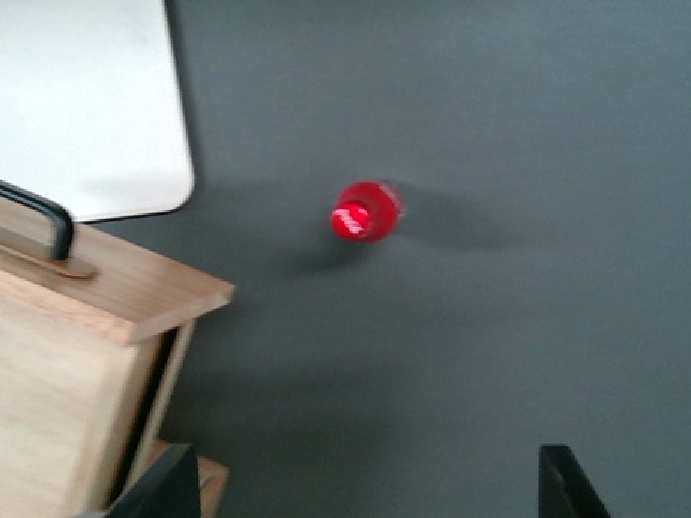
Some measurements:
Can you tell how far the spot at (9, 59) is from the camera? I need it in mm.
631 mm
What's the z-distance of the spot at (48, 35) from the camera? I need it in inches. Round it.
24 in
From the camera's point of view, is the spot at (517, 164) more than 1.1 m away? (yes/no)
no
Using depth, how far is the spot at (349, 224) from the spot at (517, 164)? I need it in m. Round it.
0.22 m
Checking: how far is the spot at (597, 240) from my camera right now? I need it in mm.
565 mm
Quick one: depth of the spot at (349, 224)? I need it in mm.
442 mm
